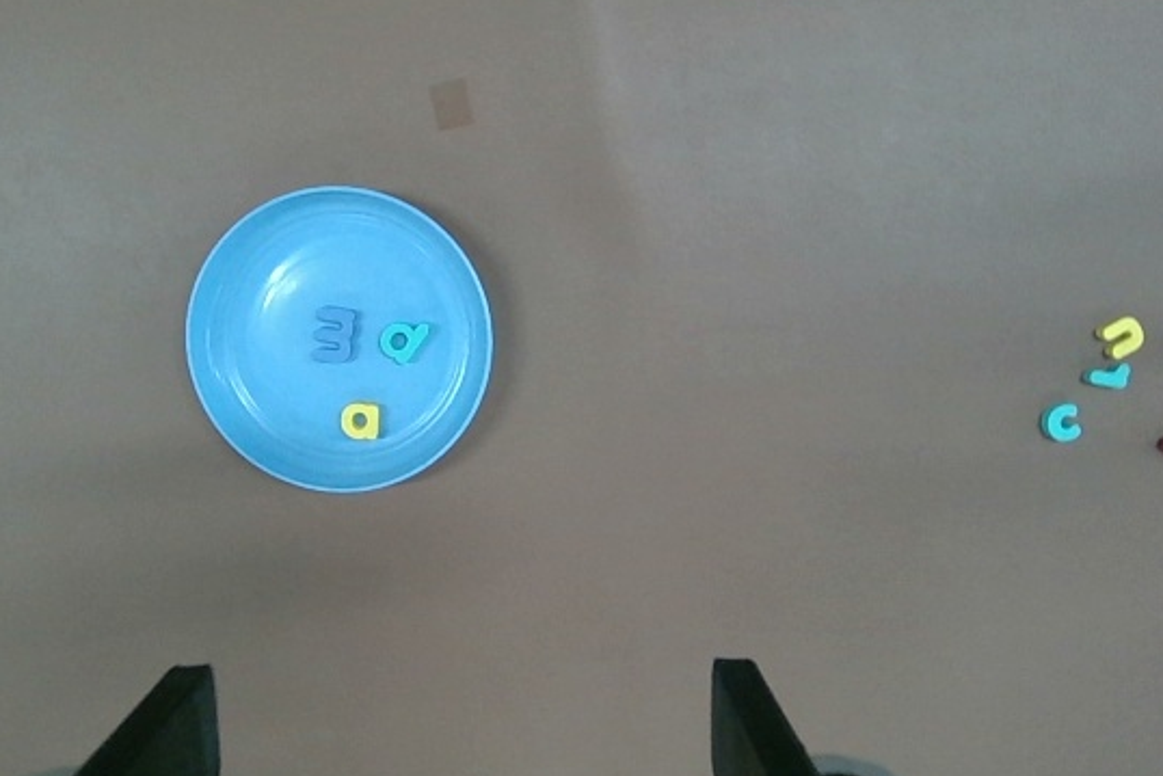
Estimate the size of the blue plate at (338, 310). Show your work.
True size ≈ 19.6 cm
Opposite edges: (186, 340), (491, 340)
Size in the image = 491 - 186 = 305 px
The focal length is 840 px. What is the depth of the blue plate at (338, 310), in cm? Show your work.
Depth = focal length · true size / size in the image = 840 · 19.6 / 305 = 54.0 cm
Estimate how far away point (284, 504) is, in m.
0.576
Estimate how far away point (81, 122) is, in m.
0.546
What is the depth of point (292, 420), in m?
0.563
